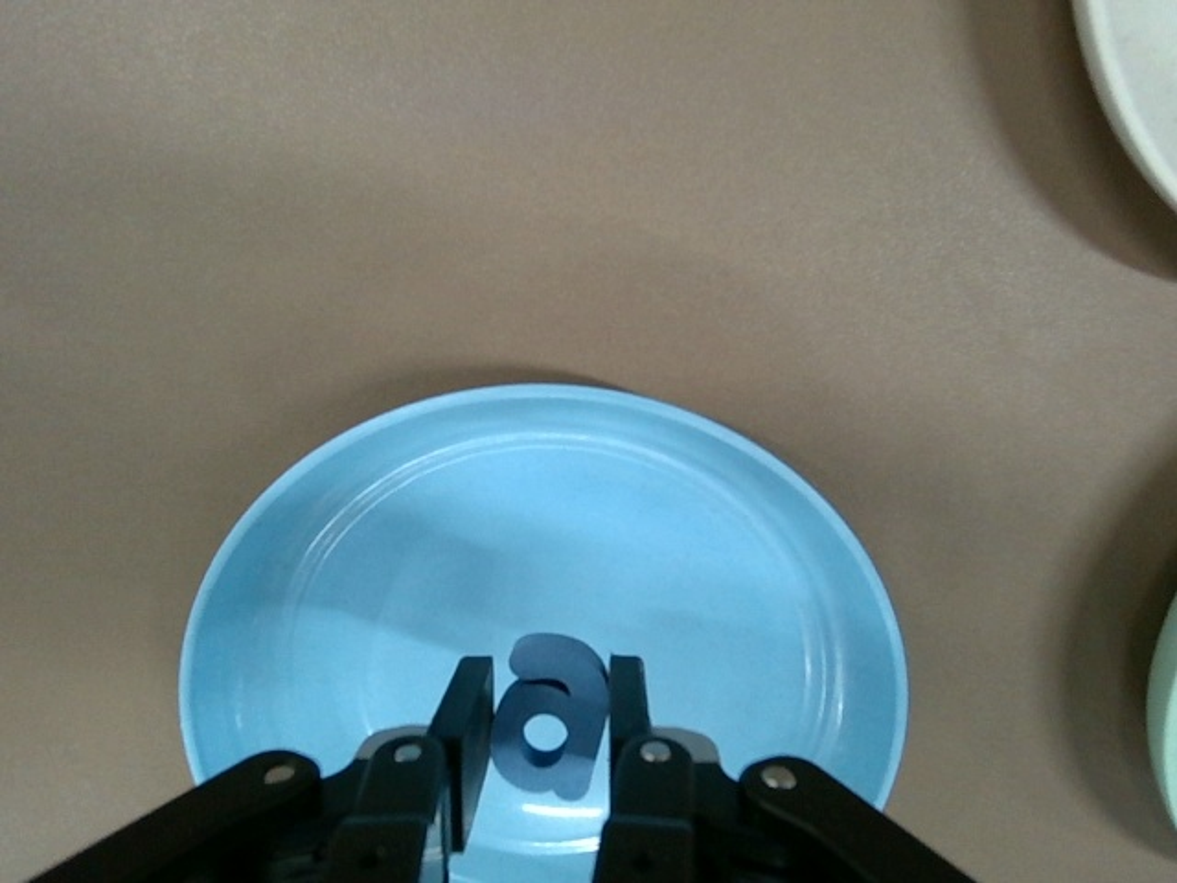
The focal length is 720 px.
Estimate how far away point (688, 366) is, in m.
0.193
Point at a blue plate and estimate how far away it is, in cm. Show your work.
Position in the image: (480, 519)
Edges: (206, 575), (886, 601)
Span in the image = √((886 − 206)² + (601 − 575)²) = 680 px
True span ≈ 17.3 cm
Distance = focal length × true span ÷ span in the image = 720 × 17.3 ÷ 680 = 18.3 cm
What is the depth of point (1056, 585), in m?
0.213
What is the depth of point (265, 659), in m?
0.200
